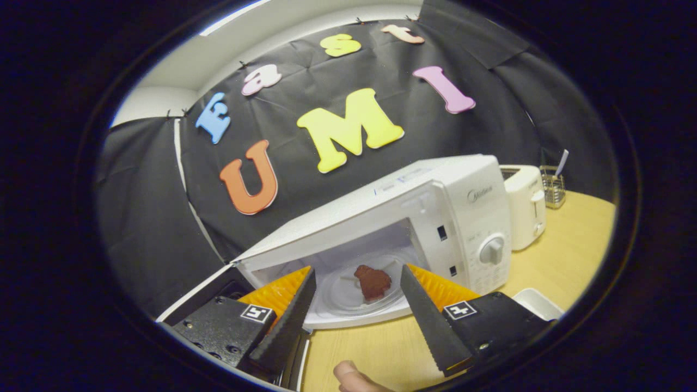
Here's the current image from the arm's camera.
Distance of the microwave oven near <457, 218> from the lens, in inches? A rough figure will do. Spell it out.
Six inches.

If I drew a straight line from the point at <242, 249> to the microwave oven near <457, 218>, how long would it be, in inches? A rough figure will do. Spell it out.
Thirty-three inches.

how far is it the point at <407, 107> to the food near <373, 282>
(Unit: inches) A rough figure will do. Spell it out.
Twenty-six inches.

In this photo, does the food near <373, 282> lie less than 20 inches from the point the shot was taken from? True or false?
True.

How far from the camera would you say the point at <359, 99> is, in inches? A rough figure will do. Spell it out.
Twenty-three inches.

